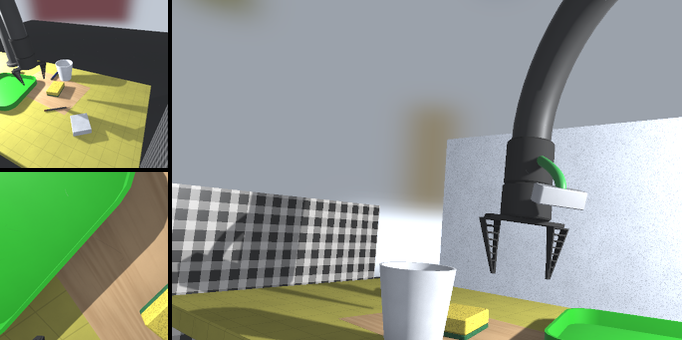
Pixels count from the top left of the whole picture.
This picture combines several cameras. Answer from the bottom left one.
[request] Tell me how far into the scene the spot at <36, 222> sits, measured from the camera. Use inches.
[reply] 6.7 inches
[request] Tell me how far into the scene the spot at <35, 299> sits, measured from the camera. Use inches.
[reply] 7.5 inches
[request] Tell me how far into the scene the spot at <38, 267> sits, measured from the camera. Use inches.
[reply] 7.0 inches
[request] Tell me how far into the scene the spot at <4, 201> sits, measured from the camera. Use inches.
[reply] 6.6 inches
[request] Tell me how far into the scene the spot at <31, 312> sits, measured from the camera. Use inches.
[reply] 7.6 inches
